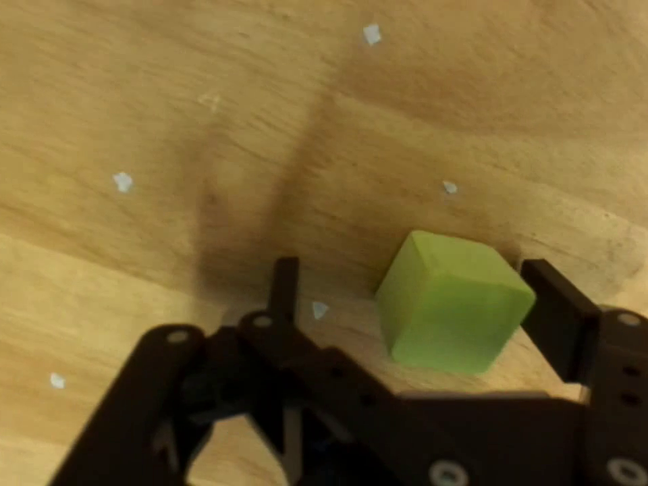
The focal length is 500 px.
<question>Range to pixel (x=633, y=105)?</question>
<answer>14.6 cm</answer>
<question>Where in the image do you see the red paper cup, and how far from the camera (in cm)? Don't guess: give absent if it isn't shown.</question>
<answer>absent</answer>
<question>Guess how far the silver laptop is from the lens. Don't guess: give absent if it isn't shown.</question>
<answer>absent</answer>
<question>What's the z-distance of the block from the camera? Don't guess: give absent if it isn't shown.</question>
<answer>13.4 cm</answer>
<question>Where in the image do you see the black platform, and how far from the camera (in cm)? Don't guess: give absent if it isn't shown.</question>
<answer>absent</answer>
